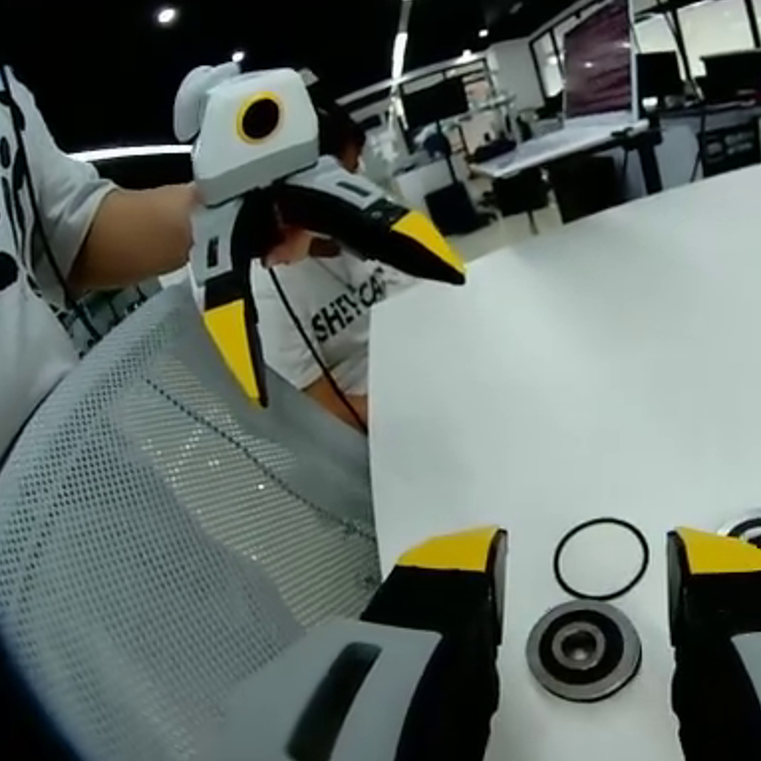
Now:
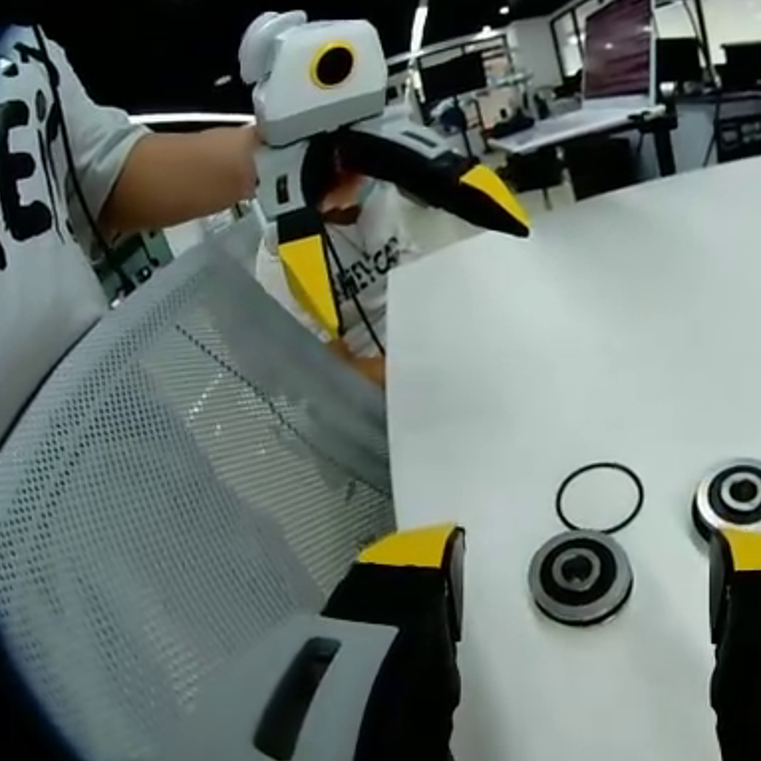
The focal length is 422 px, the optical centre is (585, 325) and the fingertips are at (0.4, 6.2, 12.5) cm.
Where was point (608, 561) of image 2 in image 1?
[614, 635]
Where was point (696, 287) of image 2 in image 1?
[691, 310]
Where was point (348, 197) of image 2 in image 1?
[293, 251]
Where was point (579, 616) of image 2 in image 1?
[585, 694]
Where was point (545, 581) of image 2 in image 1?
[545, 658]
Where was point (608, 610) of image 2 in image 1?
[616, 686]
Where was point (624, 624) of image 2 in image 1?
[635, 700]
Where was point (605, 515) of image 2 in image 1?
[607, 579]
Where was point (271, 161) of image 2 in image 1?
[206, 222]
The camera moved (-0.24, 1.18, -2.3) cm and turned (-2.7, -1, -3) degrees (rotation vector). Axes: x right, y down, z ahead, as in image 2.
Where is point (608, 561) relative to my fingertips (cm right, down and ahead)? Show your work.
Match in image 1: (614, 635)
Lens distortion: too large to triangulate
Estimated depth ≈ 15.0 cm
Right of the camera ≈ 0.9 cm
Down from the camera ≈ 9.4 cm
From the fingertips = (right, down, depth) - fingertips = (0.9, 9.4, 15.0) - (0.4, 6.2, 12.5) = (0.5, 3.2, 2.5) cm
Between the fingers? no
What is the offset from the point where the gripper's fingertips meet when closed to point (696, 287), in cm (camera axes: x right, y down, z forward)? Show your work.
Match in image 1: (691, 310)
Lens distortion: too large to triangulate
Estimated depth ≈ 35.2 cm
Right of the camera ≈ 9.5 cm
Down from the camera ≈ -3.3 cm
From the fingertips = (right, down, depth) - fingertips = (9.5, -3.3, 35.2) - (0.4, 6.2, 12.5) = (9.1, -9.5, 22.7) cm
Between the fingers? no
